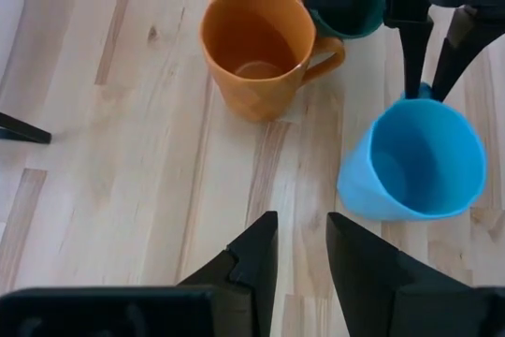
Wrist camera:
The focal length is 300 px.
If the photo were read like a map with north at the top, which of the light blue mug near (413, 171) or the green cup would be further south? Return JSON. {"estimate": "the light blue mug"}
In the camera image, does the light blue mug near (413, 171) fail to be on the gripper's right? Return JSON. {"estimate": "no"}
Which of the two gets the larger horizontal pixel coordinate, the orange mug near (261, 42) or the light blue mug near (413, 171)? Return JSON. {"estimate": "the light blue mug"}
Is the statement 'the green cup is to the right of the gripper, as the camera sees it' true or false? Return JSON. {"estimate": "true"}
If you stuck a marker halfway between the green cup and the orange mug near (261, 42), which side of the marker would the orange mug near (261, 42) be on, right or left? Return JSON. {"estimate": "left"}
